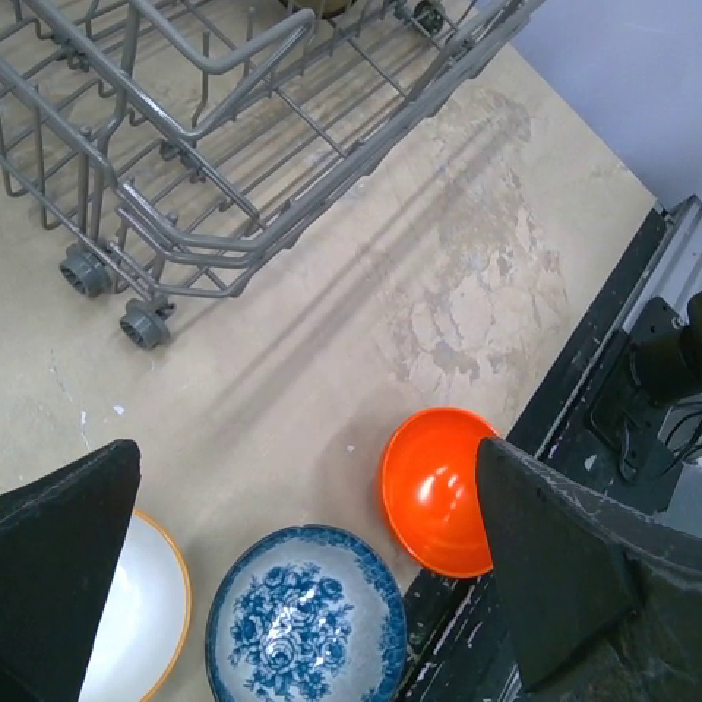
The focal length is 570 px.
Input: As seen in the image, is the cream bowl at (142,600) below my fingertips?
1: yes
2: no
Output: 1
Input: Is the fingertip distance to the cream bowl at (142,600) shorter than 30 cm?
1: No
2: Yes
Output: 2
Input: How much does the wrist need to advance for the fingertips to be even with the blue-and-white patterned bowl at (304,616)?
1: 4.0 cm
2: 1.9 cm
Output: 1
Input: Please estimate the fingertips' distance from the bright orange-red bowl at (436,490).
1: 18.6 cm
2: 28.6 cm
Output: 2
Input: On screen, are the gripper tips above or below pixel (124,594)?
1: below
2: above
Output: 2
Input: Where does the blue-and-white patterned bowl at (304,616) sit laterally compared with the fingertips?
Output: Left: 1.3 cm.
